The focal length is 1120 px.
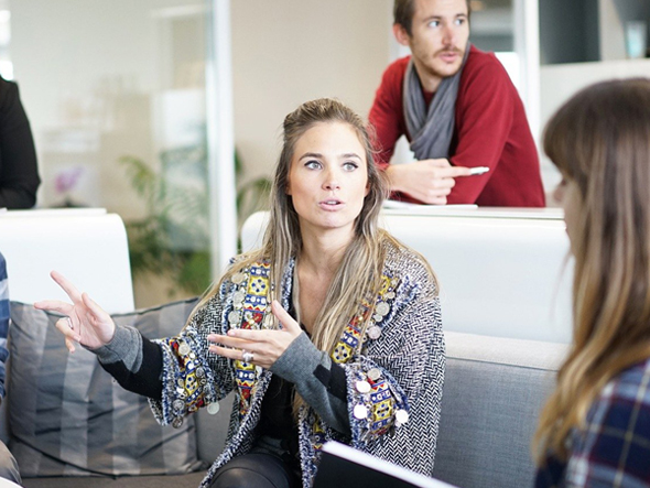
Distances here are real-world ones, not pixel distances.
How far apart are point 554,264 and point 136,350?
86cm

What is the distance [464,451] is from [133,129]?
2.84 metres

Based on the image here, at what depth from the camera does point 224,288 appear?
218 cm

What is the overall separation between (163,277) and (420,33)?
2.09m

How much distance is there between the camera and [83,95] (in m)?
4.52

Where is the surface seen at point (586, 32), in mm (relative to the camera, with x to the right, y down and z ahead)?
(1252, -1015, 5432)

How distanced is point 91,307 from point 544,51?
12.7ft

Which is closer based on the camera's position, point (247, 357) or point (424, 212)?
point (247, 357)

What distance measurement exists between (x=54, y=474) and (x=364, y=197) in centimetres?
105

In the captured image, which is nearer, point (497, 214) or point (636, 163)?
point (636, 163)

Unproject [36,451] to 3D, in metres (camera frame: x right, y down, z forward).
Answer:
(-0.68, 0.49, 2.65)

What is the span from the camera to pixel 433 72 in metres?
3.11

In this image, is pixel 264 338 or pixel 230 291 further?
pixel 230 291

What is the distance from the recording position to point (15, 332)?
106 inches

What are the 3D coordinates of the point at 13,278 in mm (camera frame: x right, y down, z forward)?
(-803, 89, 2867)

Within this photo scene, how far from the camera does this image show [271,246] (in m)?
2.24

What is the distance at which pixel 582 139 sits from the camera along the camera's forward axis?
121cm

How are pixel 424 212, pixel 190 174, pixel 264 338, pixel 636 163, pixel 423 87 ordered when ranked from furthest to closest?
pixel 190 174 > pixel 423 87 > pixel 424 212 > pixel 264 338 > pixel 636 163

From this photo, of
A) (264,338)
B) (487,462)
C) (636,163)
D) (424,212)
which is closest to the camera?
(636,163)

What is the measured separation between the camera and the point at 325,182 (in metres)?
2.13

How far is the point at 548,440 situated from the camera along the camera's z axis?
49.0 inches

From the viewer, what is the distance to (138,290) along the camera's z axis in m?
4.75

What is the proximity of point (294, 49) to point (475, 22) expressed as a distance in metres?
2.17
